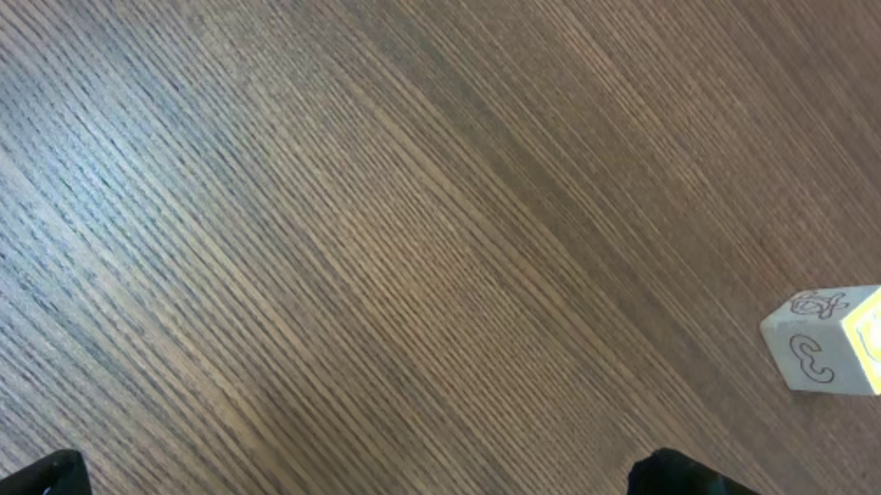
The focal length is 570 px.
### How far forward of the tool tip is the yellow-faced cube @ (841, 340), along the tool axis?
Around 0.102m.

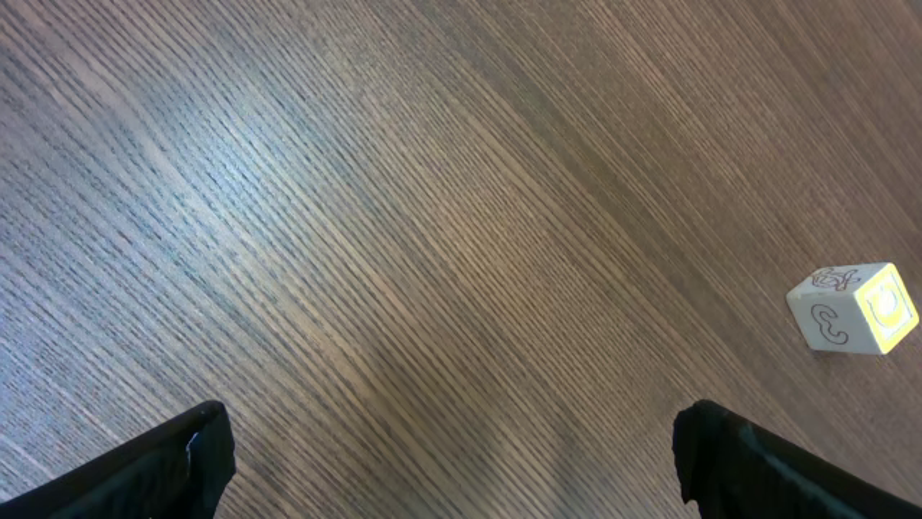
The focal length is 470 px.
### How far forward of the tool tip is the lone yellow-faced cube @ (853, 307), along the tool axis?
Around 0.096m.

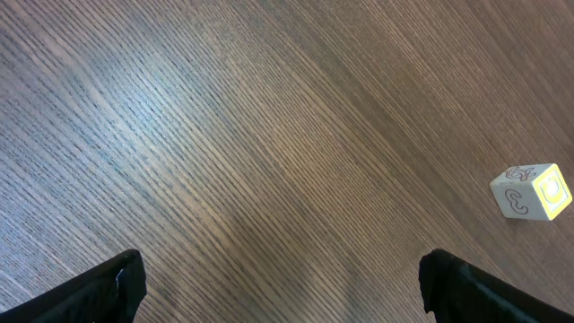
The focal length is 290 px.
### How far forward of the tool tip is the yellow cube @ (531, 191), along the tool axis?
Around 0.096m.

